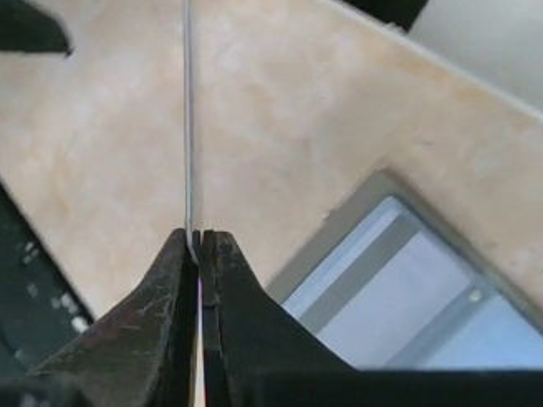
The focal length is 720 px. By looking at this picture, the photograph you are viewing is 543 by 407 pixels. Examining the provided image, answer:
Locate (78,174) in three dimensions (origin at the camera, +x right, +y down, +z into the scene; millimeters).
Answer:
(-126, -19, 461)

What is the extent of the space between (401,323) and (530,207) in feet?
0.29

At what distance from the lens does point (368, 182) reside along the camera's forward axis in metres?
0.39

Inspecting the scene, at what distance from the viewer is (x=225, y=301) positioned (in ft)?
0.34

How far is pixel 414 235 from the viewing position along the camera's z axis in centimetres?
37.0

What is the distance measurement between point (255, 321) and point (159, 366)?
0.059ft

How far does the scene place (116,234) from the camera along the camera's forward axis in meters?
0.45

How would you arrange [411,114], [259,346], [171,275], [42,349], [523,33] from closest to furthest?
[259,346]
[171,275]
[523,33]
[411,114]
[42,349]

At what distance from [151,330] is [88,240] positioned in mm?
384

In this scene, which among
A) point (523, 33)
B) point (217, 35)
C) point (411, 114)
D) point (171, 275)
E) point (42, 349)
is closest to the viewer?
point (171, 275)

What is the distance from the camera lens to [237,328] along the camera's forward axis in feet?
0.31

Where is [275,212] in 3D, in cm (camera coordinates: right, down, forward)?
(0.2, 0.5, 41.3)

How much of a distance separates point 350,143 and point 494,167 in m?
0.07

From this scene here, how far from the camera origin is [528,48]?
357mm

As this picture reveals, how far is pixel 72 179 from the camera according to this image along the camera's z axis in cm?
46.3

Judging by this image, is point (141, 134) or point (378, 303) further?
point (141, 134)

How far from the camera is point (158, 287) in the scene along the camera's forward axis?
10.8cm

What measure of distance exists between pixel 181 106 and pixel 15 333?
7.75 inches

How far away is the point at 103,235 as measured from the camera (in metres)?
0.46

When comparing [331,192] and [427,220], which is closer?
[427,220]

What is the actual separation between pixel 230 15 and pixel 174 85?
0.179 feet

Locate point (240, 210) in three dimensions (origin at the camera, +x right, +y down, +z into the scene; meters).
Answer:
(-0.019, 0.004, 0.421)

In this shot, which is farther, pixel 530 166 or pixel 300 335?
pixel 530 166
